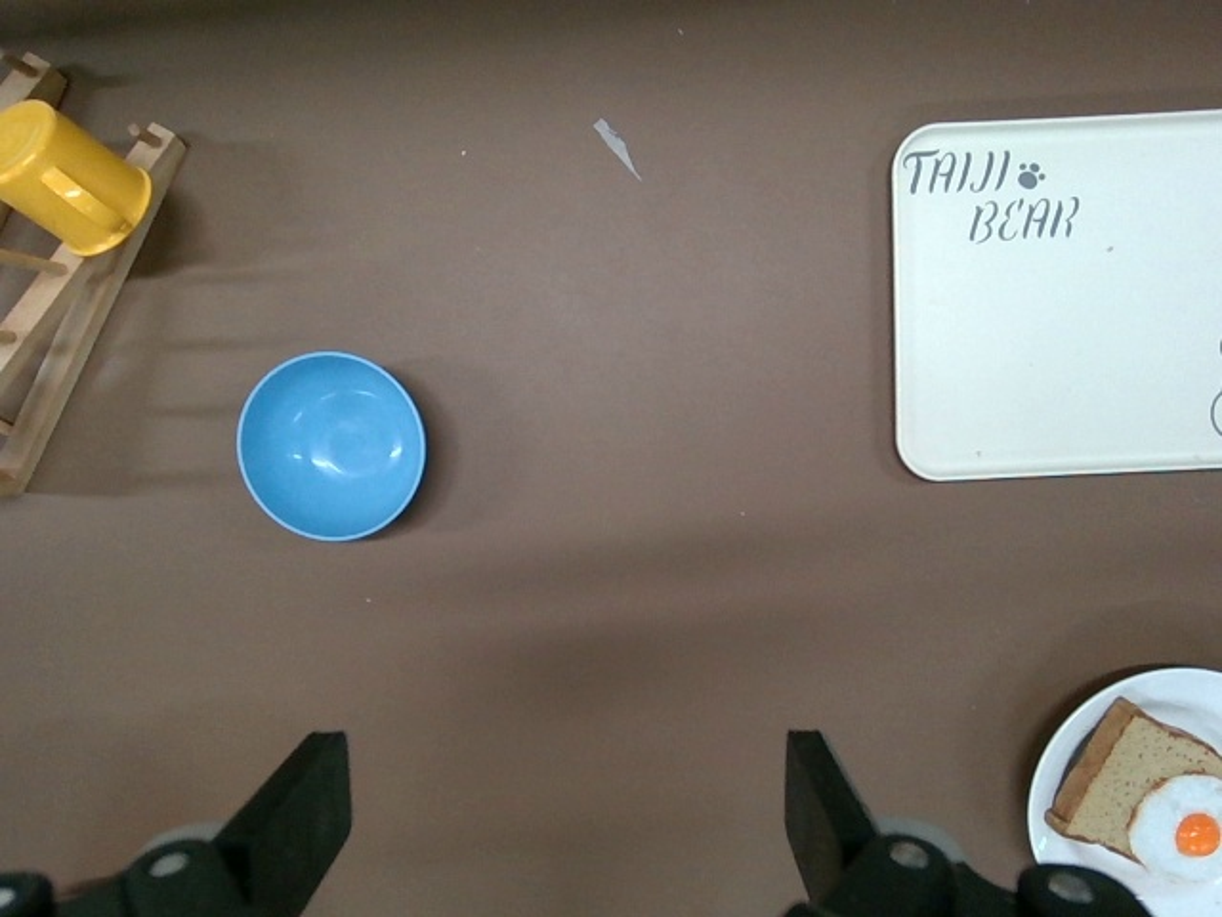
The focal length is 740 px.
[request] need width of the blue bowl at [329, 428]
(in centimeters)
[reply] about 13.0 cm
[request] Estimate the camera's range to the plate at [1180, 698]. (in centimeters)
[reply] about 56.0 cm
